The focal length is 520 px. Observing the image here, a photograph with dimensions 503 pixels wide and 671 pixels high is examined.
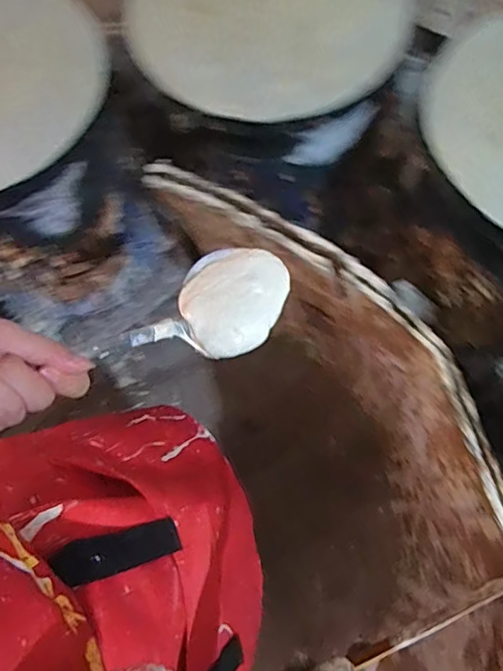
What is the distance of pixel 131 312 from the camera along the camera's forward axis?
1311 millimetres

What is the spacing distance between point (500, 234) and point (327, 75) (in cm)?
31.6

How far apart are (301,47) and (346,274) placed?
1.020ft

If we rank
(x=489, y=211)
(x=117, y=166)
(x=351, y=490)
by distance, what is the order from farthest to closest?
(x=351, y=490) > (x=117, y=166) > (x=489, y=211)

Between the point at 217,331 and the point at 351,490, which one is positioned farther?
the point at 351,490

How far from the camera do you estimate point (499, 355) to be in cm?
106.3

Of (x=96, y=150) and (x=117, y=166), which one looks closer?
(x=96, y=150)

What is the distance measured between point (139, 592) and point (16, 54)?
0.700 metres

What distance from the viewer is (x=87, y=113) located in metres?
0.718

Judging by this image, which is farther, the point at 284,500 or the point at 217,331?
the point at 284,500

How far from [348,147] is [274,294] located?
16.20 inches

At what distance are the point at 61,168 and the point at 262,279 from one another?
371mm

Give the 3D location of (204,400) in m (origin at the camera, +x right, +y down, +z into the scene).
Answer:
(-0.126, 0.179, 1.463)

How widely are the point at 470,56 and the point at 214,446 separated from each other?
69.1 cm

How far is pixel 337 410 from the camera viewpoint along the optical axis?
4.684ft

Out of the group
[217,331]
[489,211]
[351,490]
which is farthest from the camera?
[351,490]

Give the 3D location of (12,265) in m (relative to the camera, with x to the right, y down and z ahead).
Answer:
(-0.374, -0.110, 0.856)

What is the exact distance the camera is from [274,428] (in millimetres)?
1459

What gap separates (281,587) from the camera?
1.348 metres

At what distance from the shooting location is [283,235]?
0.724 m

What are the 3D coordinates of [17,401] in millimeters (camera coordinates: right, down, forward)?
(-140, 40, 329)

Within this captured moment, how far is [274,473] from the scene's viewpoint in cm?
146.3

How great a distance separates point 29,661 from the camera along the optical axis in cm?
24.8
